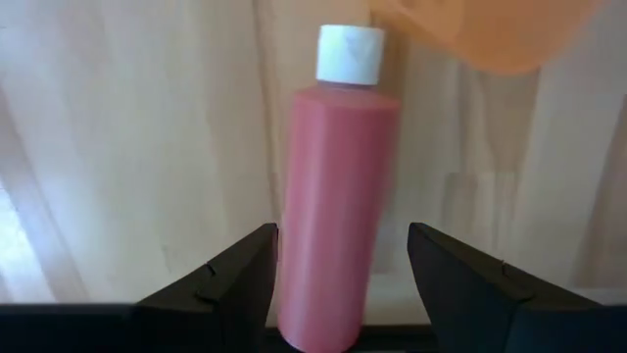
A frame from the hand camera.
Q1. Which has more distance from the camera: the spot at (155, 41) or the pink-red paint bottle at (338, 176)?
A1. spot at (155, 41)

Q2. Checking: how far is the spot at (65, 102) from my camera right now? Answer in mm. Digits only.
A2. 171

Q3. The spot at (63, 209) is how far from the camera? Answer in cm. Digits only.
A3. 19.6

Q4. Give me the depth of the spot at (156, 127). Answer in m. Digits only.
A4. 0.175

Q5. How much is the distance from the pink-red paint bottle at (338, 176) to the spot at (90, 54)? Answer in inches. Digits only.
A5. 5.6

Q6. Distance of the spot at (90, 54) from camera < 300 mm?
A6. Yes

